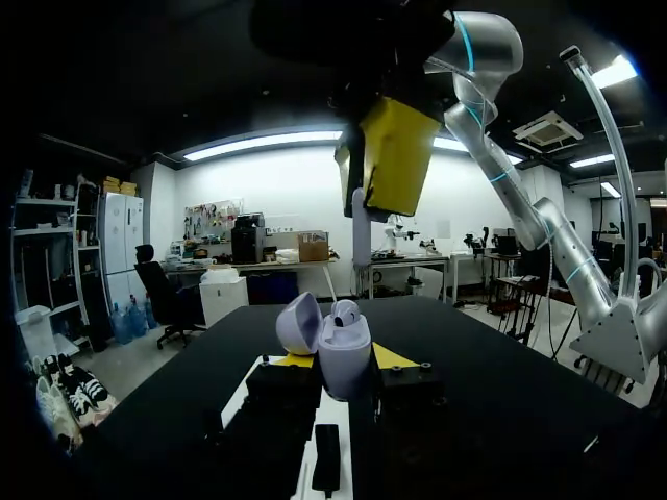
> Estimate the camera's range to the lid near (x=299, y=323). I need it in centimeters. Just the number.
9.5
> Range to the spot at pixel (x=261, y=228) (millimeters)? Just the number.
2718
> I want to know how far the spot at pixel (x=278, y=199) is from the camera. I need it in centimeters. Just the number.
302.9
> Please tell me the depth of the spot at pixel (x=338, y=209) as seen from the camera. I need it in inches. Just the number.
121.5
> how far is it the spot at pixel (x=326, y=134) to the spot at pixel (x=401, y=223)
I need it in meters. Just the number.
1.579
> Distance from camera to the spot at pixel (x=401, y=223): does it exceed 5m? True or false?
false
